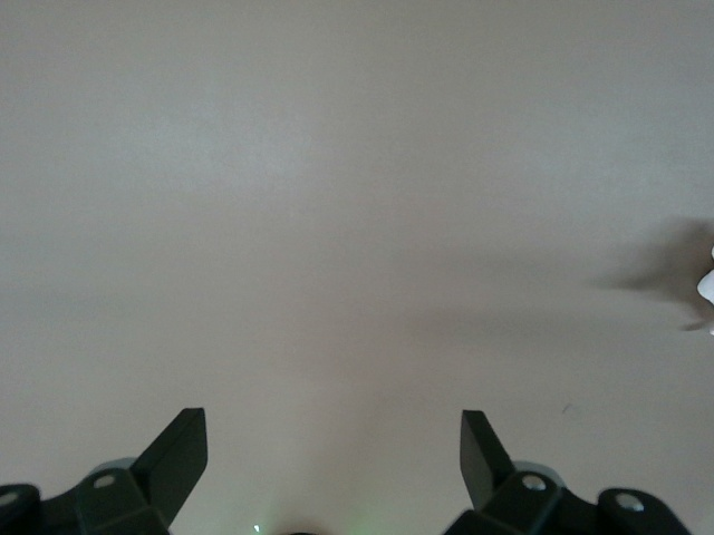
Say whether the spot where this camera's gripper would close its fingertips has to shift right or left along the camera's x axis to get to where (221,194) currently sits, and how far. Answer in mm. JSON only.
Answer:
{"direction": "left", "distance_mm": 182}

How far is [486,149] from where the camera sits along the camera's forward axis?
578 millimetres

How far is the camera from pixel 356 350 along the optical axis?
63.3 centimetres

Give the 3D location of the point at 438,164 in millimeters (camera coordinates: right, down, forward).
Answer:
(106, -146, 583)

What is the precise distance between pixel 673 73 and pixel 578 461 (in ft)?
1.843

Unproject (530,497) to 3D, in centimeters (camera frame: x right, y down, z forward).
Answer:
(3.9, 5.2, 9.9)

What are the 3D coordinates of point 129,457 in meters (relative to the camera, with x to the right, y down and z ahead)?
(-0.363, 0.292, 0.676)

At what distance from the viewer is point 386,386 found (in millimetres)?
641

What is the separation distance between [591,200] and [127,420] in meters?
0.755

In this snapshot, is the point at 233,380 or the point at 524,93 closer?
the point at 524,93

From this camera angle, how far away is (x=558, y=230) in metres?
0.595

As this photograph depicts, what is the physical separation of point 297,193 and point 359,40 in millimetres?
214

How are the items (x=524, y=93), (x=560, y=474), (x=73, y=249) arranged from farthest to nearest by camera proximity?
(x=560, y=474)
(x=73, y=249)
(x=524, y=93)

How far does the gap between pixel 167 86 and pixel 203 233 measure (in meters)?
0.200

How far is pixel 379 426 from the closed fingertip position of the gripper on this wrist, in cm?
52.0

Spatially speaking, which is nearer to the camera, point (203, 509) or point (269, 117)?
point (269, 117)

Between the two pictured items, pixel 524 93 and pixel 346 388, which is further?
pixel 346 388

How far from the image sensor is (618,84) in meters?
0.559

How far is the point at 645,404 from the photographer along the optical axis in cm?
63.6

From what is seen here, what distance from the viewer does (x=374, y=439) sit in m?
0.658

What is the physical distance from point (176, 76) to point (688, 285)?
761 mm

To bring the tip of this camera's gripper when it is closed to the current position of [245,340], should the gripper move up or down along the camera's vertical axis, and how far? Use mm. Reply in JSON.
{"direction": "down", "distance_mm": 38}

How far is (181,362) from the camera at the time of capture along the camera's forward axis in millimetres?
644

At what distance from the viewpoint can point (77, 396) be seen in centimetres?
65.8

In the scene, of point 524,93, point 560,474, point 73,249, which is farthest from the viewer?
point 560,474

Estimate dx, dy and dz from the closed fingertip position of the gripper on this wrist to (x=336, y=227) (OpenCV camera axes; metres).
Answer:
(-0.023, -0.124, 0.438)

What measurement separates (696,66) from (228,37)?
607 millimetres
